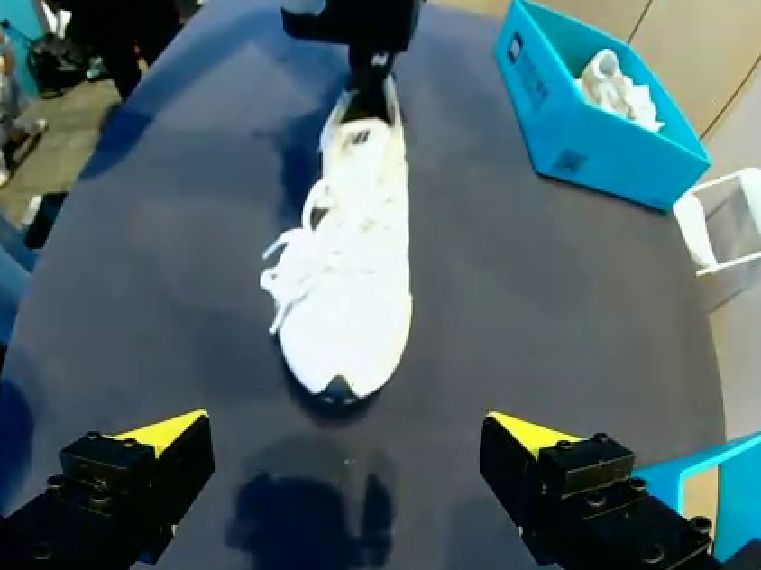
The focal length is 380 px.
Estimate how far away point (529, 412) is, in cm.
33.4
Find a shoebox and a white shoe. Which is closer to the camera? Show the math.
Shoebox: pixel (585, 145), depth ≈ 41.6 cm
White shoe: pixel (336, 284), depth ≈ 25.2 cm
Depths: 25.2 < 41.6
Closer to the camera: white shoe
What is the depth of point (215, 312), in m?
0.35
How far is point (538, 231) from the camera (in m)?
0.44
